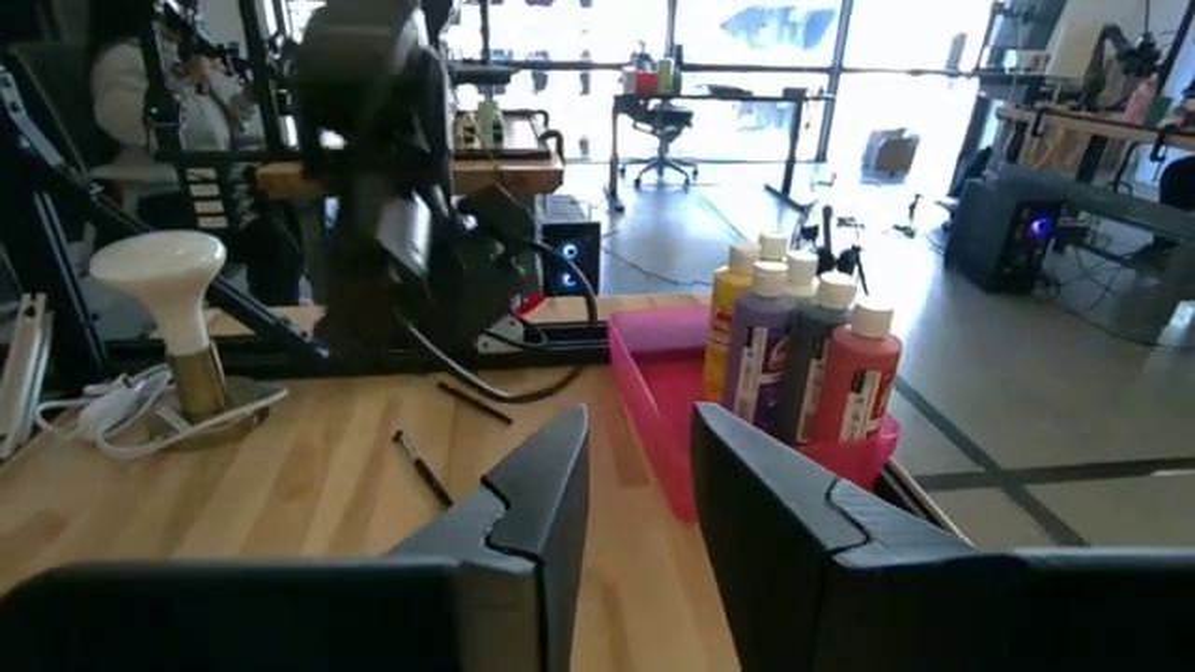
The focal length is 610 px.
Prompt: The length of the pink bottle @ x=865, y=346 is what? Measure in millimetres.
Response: about 106 millimetres

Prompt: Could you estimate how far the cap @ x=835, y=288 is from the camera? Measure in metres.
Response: about 0.473 metres

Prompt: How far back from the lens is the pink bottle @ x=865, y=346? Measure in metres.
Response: about 0.434 metres

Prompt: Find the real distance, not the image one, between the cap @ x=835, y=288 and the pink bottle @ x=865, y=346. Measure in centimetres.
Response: about 6.0 centimetres

